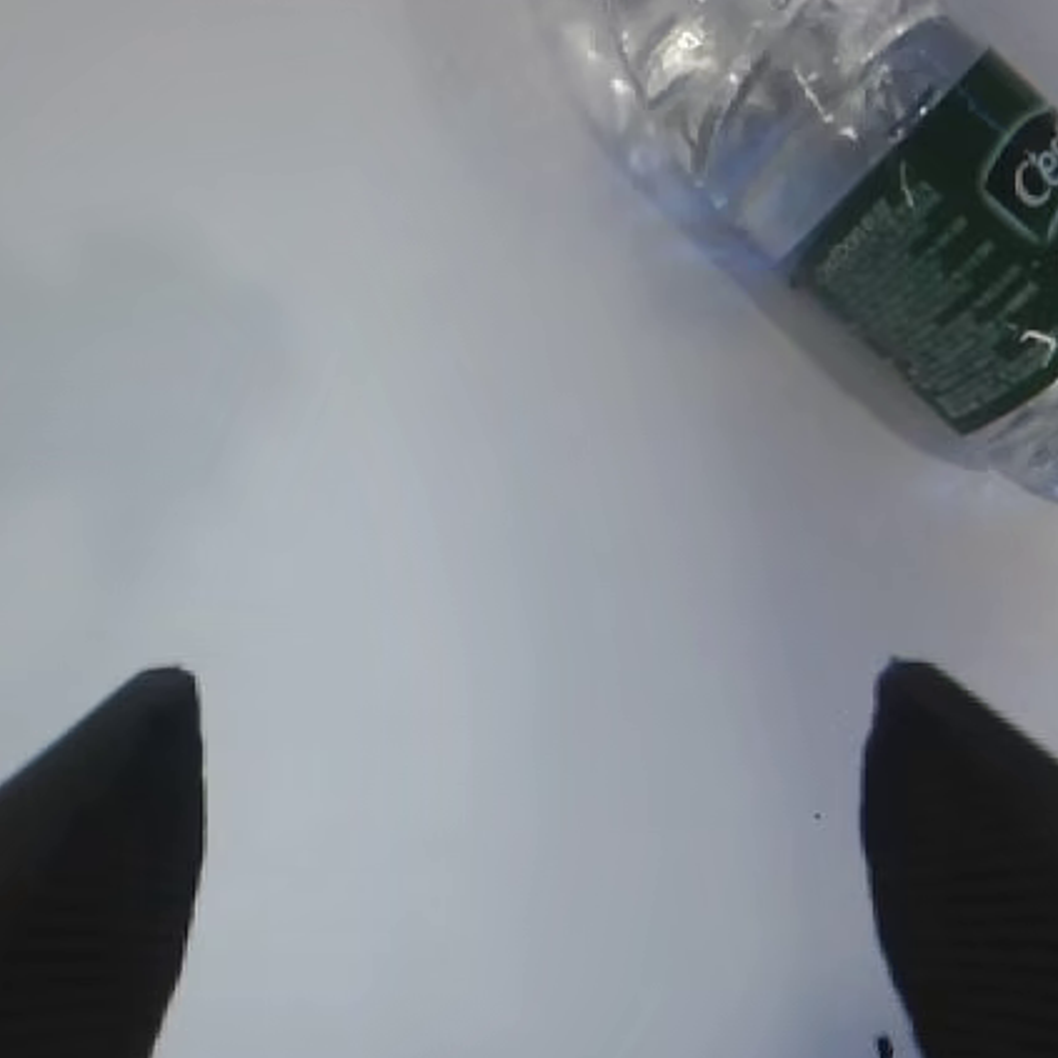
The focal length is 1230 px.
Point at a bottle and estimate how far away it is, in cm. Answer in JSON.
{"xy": [909, 181], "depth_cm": 23.3}
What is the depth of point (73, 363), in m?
0.292
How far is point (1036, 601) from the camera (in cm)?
28.7
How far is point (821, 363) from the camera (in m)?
0.288
